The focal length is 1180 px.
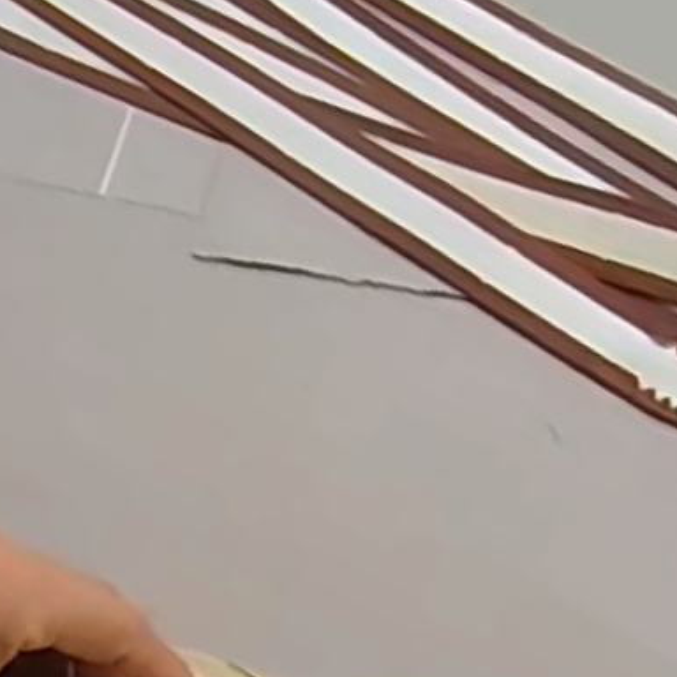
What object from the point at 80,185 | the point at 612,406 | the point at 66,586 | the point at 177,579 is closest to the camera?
the point at 66,586

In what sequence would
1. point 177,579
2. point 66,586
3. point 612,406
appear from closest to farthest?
point 66,586
point 177,579
point 612,406

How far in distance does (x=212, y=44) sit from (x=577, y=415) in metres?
0.24

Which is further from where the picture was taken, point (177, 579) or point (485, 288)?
point (485, 288)

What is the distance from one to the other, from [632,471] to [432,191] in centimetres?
13.8

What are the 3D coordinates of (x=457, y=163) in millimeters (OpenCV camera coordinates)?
(49, -72, 496)

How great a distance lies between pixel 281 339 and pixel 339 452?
0.05 m

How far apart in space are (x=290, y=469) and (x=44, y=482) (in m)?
0.09

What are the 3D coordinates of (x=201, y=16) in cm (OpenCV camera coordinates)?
(-6.4, -15.0, 54.6)

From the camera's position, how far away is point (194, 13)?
547mm

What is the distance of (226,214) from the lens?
1.572ft

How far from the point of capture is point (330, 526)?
0.41 meters

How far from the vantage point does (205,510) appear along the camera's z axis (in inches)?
16.24

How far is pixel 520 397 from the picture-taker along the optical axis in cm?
44.0

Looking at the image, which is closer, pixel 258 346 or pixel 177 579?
pixel 177 579

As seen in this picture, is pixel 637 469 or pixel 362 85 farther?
pixel 362 85

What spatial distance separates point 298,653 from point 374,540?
4.7 centimetres

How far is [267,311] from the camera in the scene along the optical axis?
45.3 cm

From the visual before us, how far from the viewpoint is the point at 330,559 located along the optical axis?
404mm

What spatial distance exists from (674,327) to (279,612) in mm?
182

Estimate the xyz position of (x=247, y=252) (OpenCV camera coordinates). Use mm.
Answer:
(-36, -34, 465)

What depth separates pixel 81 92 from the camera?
1.672 feet

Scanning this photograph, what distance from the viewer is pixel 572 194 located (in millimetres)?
484
